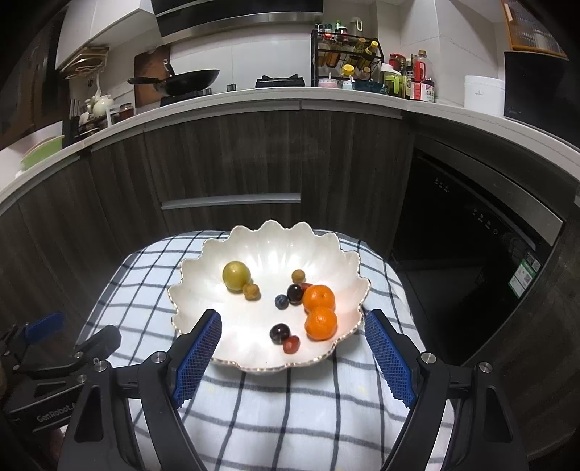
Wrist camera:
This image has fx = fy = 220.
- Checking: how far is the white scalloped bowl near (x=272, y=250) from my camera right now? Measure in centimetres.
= 41.0
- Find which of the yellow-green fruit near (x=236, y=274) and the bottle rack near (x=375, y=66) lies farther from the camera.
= bottle rack
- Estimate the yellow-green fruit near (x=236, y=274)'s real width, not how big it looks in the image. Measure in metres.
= 0.046
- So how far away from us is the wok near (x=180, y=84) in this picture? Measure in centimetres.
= 66.4
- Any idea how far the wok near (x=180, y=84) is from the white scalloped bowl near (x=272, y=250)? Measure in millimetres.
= 875
